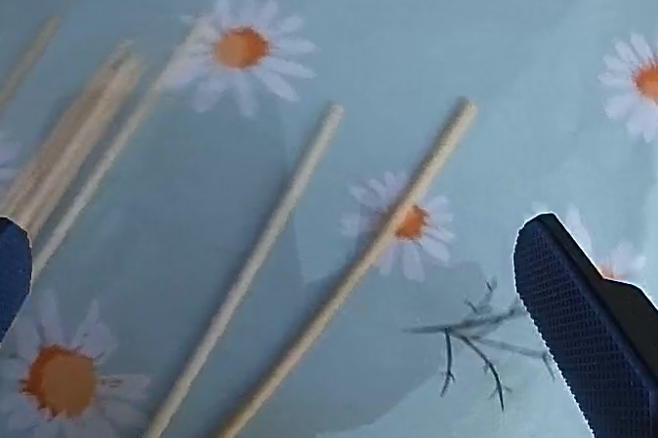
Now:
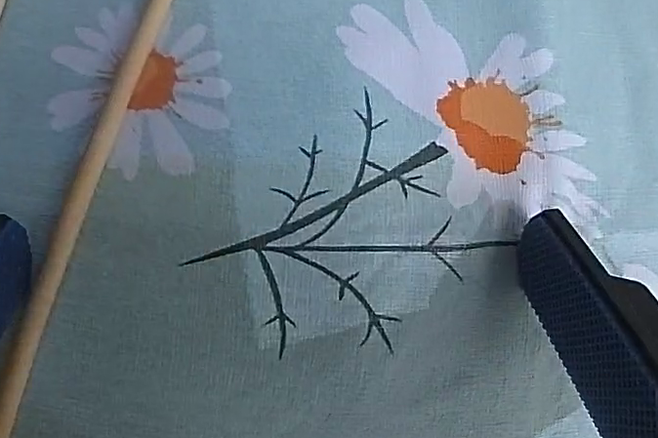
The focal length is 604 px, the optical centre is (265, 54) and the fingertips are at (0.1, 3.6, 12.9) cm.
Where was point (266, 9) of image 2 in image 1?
[484, 193]
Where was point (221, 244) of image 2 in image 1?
[425, 325]
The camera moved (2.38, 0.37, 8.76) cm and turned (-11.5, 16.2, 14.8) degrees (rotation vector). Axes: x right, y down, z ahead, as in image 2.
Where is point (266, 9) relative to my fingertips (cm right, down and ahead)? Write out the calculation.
Match in image 1: (484, 193)
Lens distortion: too large to triangulate
Estimated depth ≈ 13.6 cm
Right of the camera = (x - centre x) · depth / focal length = (266 - 265) · 13.6 / 604 = 0.0 cm
Down from the camera = (y - centre y) · depth / focal length = (9 - 54) · 13.6 / 604 = -1.0 cm
Offset = (right, down, depth) - fingertips = (0.0, -1.0, 13.6) - (0.1, 3.6, 12.9) = (-0.1, -4.6, 0.7) cm
Between the fingers? no
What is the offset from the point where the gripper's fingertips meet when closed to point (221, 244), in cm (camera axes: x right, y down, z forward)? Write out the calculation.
Match in image 1: (425, 325)
Lens distortion: too large to triangulate
Estimated depth ≈ 11.4 cm
Right of the camera = (x - centre x) · depth / focal length = (221 - 265) · 11.4 / 604 = -0.8 cm
Down from the camera = (y - centre y) · depth / focal length = (244 - 54) · 11.4 / 604 = 3.6 cm
Offset = (right, down, depth) - fingertips = (-0.8, 3.6, 11.4) - (0.1, 3.6, 12.9) = (-0.9, 0.0, -1.5) cm
Between the fingers? yes
